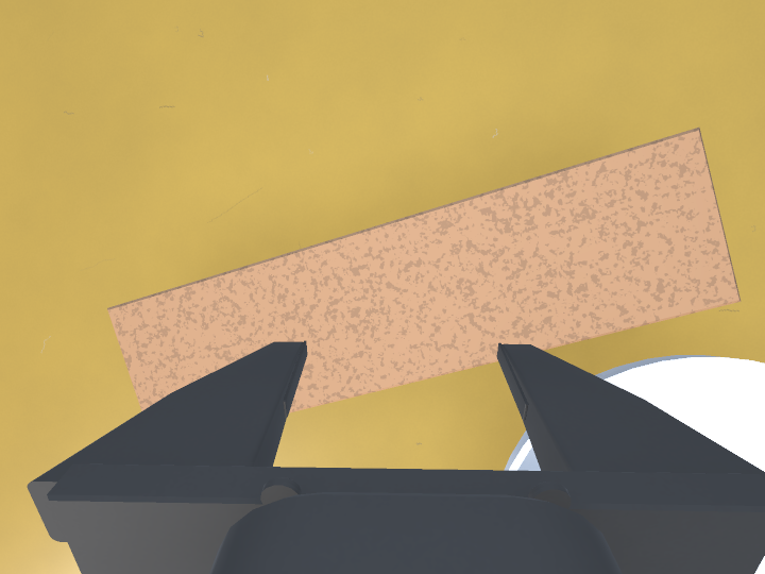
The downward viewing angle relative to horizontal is 81 deg.
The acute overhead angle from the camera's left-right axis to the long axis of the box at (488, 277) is 16 deg.
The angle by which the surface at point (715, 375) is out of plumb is 29 deg.
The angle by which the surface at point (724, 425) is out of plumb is 40 deg.
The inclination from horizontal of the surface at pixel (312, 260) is 0 deg.
